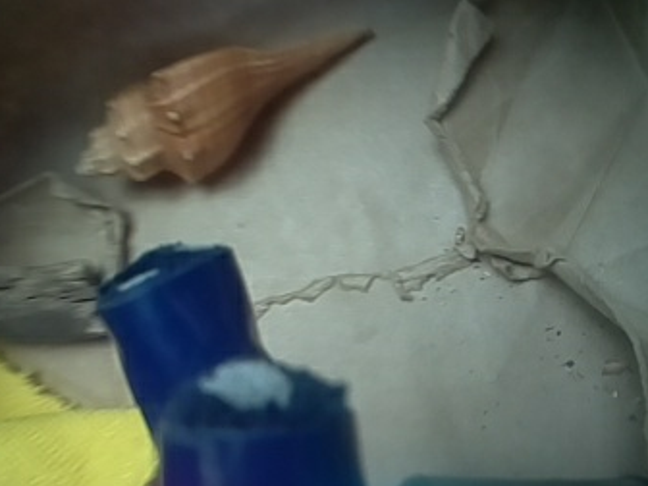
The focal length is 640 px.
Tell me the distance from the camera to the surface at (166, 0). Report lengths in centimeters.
17.4 cm
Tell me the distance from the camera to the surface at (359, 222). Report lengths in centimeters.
17.6 cm
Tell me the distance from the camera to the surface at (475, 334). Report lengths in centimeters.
16.7 cm
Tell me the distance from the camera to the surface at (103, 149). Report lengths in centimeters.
16.6 cm
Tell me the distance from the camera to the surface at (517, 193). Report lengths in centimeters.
16.9 cm
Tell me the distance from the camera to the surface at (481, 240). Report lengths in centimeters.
17.0 cm
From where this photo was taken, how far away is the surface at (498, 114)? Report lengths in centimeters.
17.1 cm
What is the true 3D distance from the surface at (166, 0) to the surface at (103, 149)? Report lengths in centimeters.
4.4 cm
